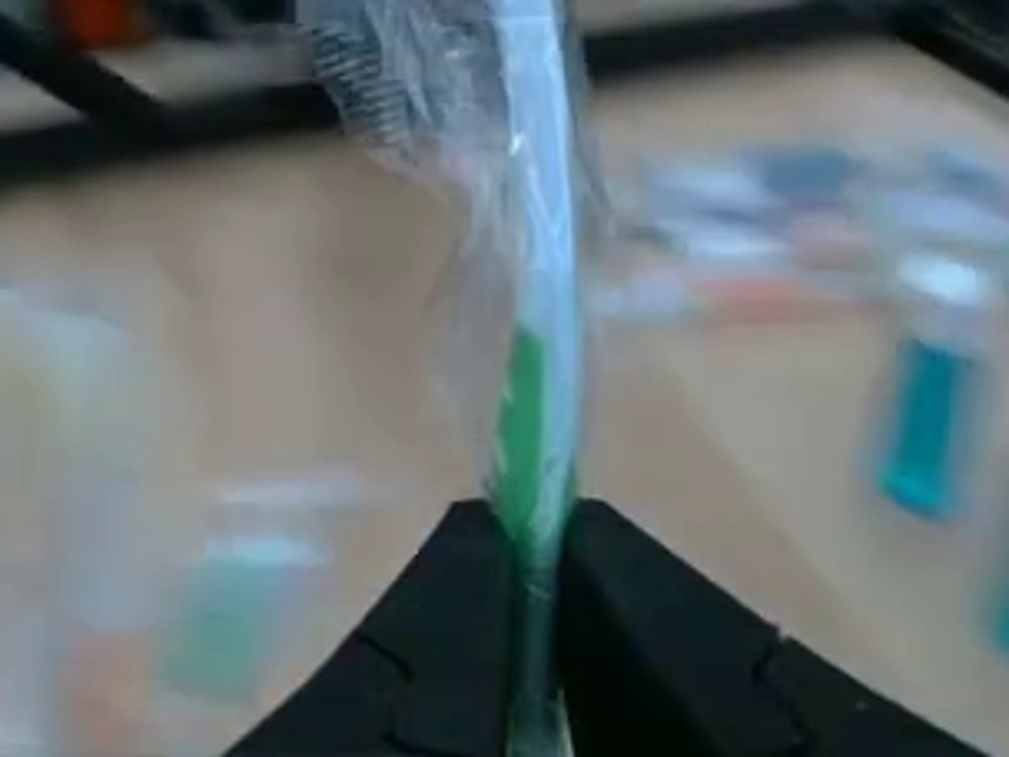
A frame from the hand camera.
Hey, how wide's the small blue bottle at (954, 293)? Give it in inches.
1.1 inches

What's the depth of the small blue bottle at (954, 293) in this frame? Give it in inches.
13.3 inches

